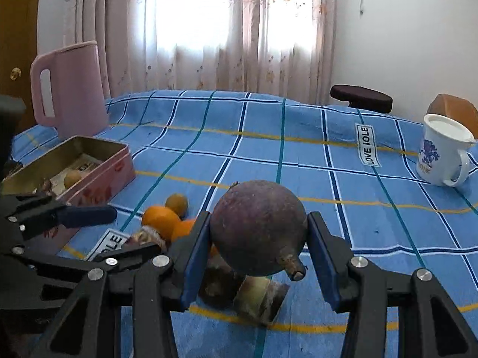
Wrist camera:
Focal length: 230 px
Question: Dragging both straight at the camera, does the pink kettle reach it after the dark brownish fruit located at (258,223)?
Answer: Yes.

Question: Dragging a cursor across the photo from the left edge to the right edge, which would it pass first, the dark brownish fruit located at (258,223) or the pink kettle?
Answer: The pink kettle.

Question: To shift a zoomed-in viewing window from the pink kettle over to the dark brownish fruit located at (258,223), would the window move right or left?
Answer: Right.

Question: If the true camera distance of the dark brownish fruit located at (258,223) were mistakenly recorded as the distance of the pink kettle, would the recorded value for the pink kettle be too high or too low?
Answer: Too low.

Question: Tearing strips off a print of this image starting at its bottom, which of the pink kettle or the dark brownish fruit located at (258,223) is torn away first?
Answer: The dark brownish fruit.

